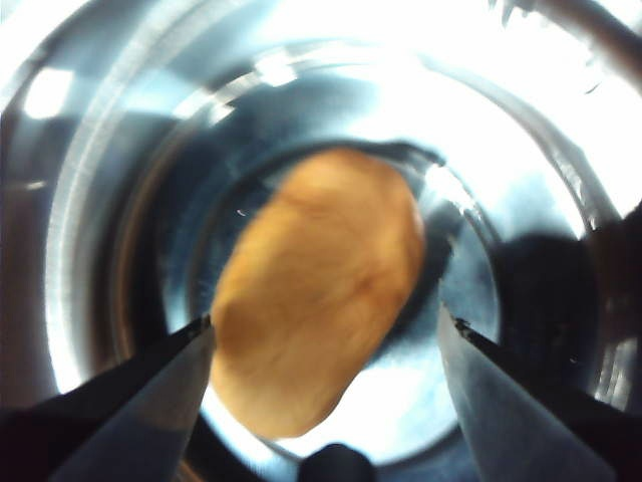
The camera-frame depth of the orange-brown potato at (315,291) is 12.1 cm.
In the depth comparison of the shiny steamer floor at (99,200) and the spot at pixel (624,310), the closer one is the spot at pixel (624,310).
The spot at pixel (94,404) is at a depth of 8.1 cm.
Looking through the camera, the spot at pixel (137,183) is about 17.7 cm away.
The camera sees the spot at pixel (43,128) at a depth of 15.2 cm.
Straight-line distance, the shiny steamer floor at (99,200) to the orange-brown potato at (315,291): 10.2 cm.
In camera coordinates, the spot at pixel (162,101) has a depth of 16.4 cm.
